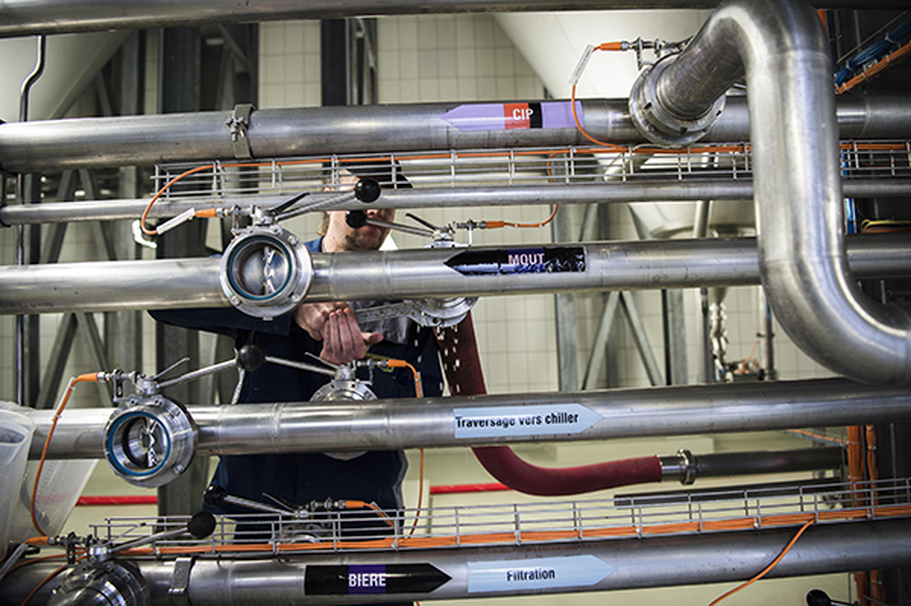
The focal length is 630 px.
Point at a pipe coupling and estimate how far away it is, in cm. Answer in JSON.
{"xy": [664, 117], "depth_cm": 104.9}
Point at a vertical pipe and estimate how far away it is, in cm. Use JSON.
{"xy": [22, 231], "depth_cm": 121.8}
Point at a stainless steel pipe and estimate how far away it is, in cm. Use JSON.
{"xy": [749, 463], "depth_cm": 162.8}
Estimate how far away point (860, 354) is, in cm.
79.5
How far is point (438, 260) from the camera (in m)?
1.06
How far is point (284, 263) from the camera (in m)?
1.03
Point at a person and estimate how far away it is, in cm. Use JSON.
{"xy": [301, 386], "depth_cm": 152.7}
